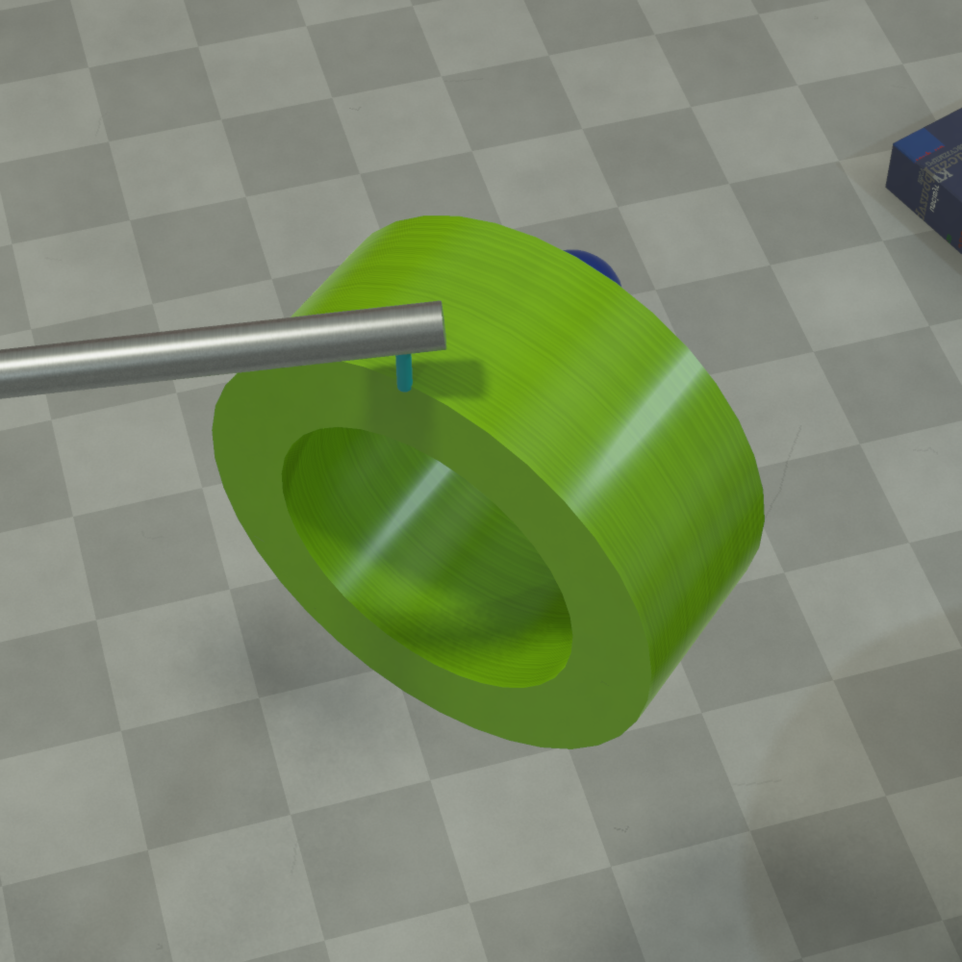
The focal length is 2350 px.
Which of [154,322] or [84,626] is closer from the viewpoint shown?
[84,626]

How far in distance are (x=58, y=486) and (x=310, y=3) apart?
0.990ft

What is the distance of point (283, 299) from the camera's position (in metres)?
0.98

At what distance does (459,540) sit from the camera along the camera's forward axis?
1.825ft

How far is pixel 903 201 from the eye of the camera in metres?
1.02

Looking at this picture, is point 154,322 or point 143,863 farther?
point 154,322

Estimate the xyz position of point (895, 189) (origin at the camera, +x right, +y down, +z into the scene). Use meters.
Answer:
(0.179, -0.126, 1.018)

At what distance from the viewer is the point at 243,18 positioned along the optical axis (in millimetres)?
1097

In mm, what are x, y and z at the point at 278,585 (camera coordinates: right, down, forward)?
(-77, 40, 892)

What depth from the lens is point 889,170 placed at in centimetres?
101.5

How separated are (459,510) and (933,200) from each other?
1.628 ft

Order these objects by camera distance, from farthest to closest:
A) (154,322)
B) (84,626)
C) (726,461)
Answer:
(154,322)
(84,626)
(726,461)

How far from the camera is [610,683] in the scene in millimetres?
498

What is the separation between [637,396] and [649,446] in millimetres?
10

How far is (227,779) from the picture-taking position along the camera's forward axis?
83.9 centimetres

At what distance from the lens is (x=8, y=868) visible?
0.82 m

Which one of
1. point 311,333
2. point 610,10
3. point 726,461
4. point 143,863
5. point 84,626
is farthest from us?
point 610,10

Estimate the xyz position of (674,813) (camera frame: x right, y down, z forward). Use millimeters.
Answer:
(68, 117, 829)

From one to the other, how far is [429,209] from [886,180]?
0.20 m

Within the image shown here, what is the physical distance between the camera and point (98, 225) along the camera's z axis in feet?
3.32

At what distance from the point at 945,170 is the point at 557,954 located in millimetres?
390

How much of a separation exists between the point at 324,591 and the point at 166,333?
109 millimetres

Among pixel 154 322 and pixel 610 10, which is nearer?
pixel 154 322
